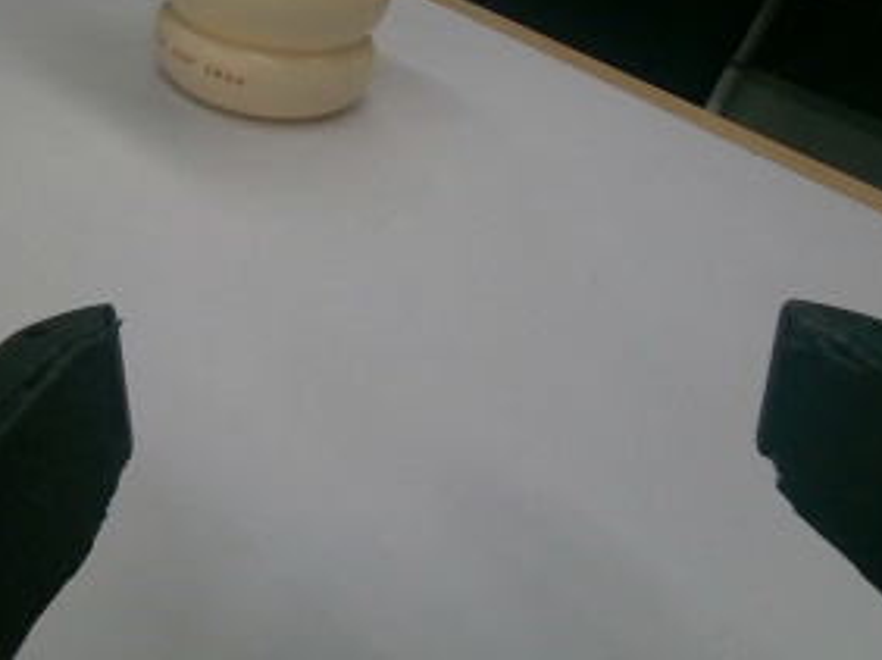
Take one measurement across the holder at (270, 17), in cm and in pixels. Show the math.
True span ~ 9.7 cm
Opposite edges: (161, 14), (383, 14)
Apparent span = 383 - 161 = 222 px
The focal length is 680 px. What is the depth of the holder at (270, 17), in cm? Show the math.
Depth = focal length * true span / apparent span = 680 * 9.7 / 222 = 29.7 cm
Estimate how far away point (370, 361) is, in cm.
20.7
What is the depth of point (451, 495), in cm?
17.6
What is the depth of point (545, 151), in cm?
34.4
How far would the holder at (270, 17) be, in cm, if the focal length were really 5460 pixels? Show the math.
Depth = focal length * true span / apparent span = 5460 * 9.7 / 222 = 238.6 cm
